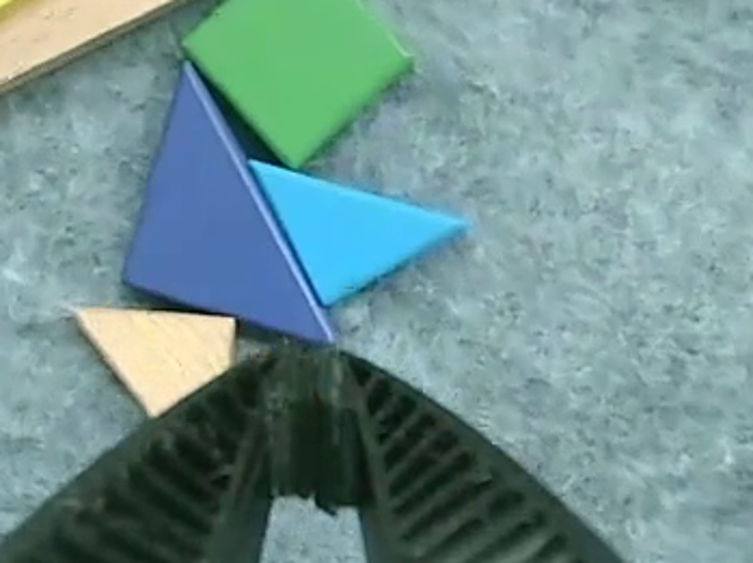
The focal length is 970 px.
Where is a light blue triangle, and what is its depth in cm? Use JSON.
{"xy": [350, 229], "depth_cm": 19.8}
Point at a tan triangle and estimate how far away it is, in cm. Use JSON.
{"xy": [158, 350], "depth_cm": 19.7}
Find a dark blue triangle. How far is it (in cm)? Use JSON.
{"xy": [208, 221], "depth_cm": 19.8}
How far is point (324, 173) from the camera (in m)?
0.21
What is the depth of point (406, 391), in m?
0.12
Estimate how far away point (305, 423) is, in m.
0.12
